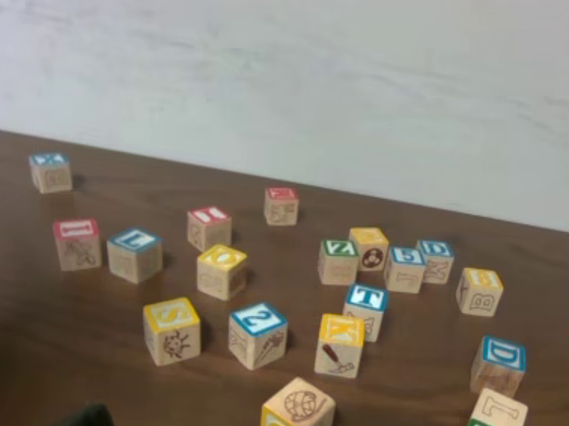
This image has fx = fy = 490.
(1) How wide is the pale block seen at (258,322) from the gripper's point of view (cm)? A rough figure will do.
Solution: Edge to edge, the pale block seen at (258,322) spans 4cm.
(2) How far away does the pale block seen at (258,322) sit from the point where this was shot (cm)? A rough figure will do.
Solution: The distance from the camera to the pale block seen at (258,322) is 33cm.
